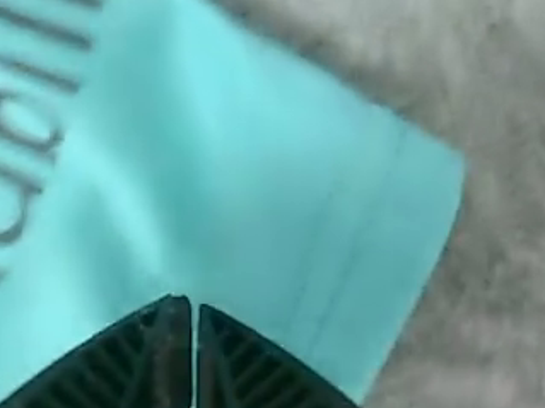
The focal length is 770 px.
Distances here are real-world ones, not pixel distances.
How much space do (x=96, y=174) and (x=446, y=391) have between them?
0.254ft

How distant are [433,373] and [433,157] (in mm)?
44

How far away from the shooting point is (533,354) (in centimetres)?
14.5

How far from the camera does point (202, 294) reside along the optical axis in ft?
0.416

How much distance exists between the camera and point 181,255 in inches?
4.88

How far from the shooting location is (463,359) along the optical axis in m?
0.145

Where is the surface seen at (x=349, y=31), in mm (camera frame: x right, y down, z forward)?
(12, -27, 122)

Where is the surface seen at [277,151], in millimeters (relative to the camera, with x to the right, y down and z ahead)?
(1, -8, 120)

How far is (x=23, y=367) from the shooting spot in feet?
0.421

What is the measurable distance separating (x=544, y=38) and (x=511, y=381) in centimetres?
6.4

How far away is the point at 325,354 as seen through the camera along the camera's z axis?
13.2 centimetres

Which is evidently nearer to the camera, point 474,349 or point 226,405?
point 226,405

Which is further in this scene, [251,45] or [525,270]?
[525,270]

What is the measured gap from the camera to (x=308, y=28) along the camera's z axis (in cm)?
12.1

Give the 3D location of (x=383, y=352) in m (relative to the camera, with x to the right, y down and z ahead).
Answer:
(0.019, 0.025, 0.133)

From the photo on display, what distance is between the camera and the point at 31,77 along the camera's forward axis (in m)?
0.113

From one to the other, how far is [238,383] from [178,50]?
0.050 m

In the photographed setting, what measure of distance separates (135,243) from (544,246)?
7.1 cm

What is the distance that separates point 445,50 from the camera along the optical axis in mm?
124

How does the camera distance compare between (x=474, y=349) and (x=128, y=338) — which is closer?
(x=128, y=338)

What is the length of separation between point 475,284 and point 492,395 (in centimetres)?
2.4
